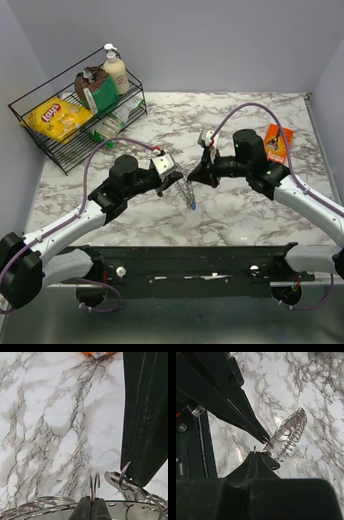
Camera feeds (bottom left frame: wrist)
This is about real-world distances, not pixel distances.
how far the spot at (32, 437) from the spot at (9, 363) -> approx. 17.9 cm
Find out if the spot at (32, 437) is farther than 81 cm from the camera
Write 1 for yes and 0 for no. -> 0
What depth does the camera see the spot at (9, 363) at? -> approx. 53.4 cm
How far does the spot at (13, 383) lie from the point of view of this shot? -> approx. 50.1 cm
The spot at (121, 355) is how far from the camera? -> approx. 50.9 cm
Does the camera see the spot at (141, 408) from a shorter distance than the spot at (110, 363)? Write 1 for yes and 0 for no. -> 1
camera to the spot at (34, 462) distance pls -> approx. 40.0 cm
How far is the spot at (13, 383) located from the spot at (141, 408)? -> approx. 41.6 cm
